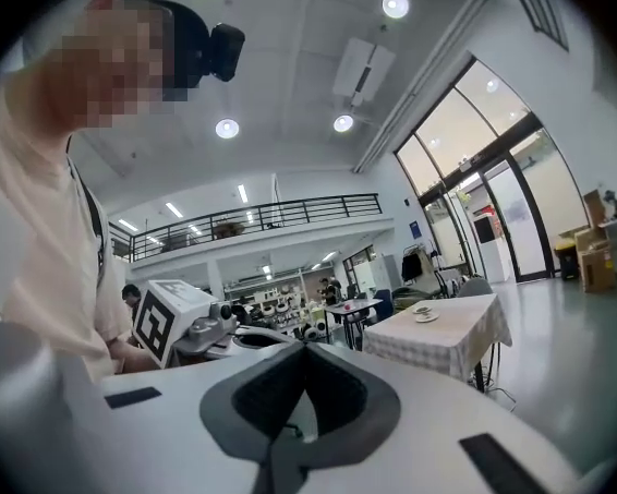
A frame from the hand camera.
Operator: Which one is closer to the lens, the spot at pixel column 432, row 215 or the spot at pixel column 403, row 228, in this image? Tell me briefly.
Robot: The spot at pixel column 432, row 215, it seems.
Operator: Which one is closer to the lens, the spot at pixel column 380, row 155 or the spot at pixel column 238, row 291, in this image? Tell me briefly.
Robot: The spot at pixel column 238, row 291, it seems.
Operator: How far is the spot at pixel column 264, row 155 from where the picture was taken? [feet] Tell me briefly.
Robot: Close to 14.5 ft.
